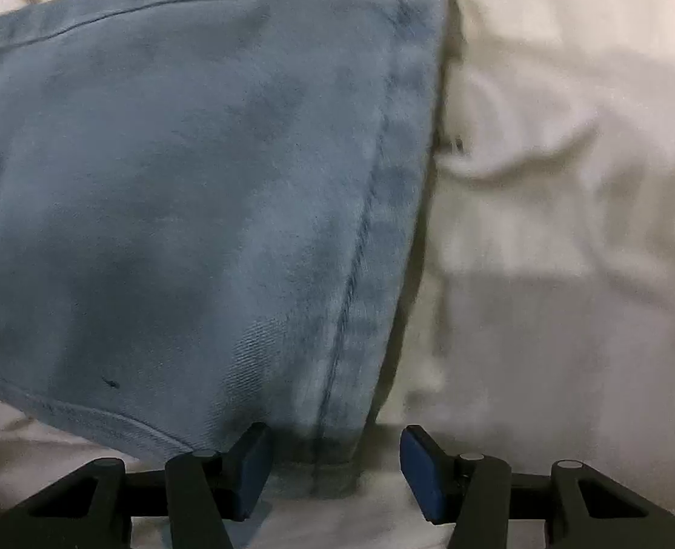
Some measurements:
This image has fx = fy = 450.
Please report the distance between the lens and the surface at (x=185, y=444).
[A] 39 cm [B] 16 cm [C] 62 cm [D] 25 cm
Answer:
[B]
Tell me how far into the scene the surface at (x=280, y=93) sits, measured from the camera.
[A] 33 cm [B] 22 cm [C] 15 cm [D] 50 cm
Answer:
[C]
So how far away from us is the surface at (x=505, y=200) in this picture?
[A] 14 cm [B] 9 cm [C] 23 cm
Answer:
[A]
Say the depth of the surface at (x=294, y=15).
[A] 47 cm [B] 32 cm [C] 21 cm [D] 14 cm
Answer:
[D]
